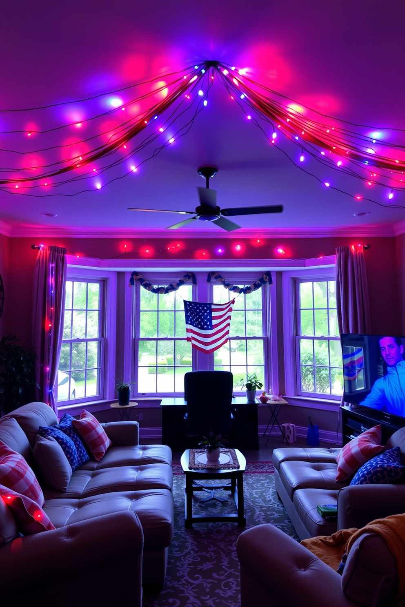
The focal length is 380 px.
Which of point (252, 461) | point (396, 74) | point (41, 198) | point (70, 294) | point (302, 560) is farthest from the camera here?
point (70, 294)

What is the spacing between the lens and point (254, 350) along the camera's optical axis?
5762 millimetres

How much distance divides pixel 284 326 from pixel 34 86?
4468 mm

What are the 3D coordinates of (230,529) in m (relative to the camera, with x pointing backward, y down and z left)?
(-3.02, 1.80, -0.22)

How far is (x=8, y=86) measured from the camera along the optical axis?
2.01 meters

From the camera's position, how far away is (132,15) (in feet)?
5.13

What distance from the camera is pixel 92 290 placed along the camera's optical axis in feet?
18.1

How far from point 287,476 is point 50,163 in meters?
3.07

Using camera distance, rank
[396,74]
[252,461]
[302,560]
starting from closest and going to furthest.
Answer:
1. [302,560]
2. [396,74]
3. [252,461]

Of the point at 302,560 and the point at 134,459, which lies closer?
the point at 302,560

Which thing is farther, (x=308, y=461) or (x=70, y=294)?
(x=70, y=294)

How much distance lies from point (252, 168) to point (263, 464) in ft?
10.7

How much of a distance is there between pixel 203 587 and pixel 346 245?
431 cm

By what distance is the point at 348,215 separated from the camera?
14.9 ft

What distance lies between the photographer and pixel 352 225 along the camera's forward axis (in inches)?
199

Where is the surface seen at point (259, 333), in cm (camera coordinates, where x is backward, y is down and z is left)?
(-579, 45, -86)

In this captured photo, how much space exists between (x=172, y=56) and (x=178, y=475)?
385cm

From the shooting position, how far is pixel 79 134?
254cm

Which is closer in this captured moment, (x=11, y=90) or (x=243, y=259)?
(x=11, y=90)

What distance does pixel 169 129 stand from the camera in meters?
2.48

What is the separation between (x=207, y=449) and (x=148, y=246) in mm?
2944

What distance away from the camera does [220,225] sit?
3.47m

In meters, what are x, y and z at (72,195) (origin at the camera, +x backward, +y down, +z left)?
(-3.68, -1.05, 1.26)
